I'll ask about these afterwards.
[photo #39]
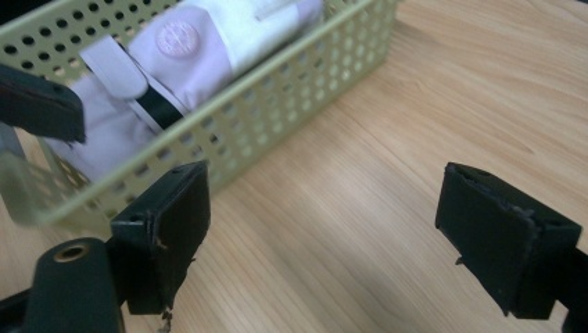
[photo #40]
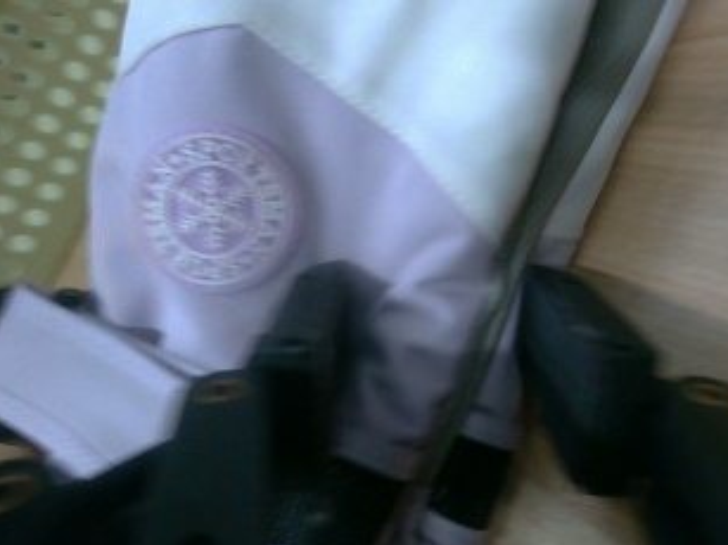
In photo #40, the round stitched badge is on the left.
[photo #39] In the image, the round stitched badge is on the left.
